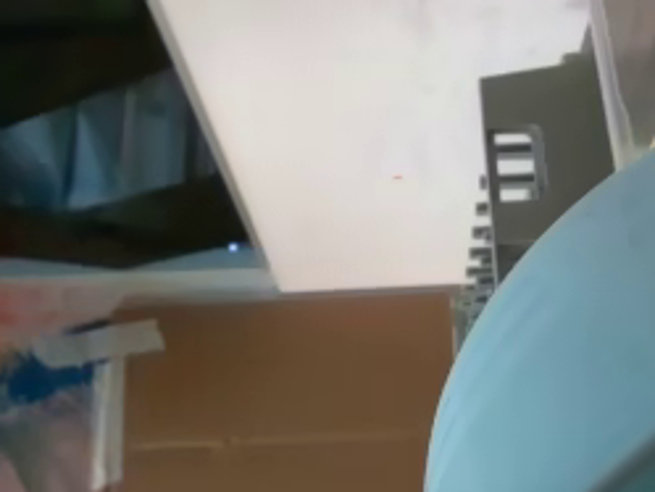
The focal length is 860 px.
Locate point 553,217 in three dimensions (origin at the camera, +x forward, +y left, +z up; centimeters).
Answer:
(60.4, -16.4, 2.1)

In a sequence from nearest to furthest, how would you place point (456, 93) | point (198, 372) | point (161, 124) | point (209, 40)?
point (209, 40) → point (456, 93) → point (161, 124) → point (198, 372)

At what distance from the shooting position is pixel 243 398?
1230 millimetres

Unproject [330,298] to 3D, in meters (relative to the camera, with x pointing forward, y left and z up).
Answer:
(1.287, -0.007, -0.080)

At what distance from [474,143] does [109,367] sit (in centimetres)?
65.6

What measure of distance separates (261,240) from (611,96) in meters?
0.900

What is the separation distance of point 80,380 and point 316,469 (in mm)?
401

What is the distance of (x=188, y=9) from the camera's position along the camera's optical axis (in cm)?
72.2

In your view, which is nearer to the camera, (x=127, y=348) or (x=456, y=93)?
(x=456, y=93)

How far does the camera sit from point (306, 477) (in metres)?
1.179

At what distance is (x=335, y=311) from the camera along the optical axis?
4.188 ft

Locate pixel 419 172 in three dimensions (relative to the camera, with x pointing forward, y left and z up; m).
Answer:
(0.963, -0.106, 0.082)

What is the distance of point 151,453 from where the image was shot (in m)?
1.206

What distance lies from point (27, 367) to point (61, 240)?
0.235 metres

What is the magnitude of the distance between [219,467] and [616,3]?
40.68 inches

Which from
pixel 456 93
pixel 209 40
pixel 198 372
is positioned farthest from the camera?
pixel 198 372

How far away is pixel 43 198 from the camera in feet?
3.701

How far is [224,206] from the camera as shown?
1121 millimetres

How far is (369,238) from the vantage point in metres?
1.132

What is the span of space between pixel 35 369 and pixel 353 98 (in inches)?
30.08

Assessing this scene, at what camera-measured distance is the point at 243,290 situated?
51.14 inches

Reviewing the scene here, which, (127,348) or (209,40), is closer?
(209,40)
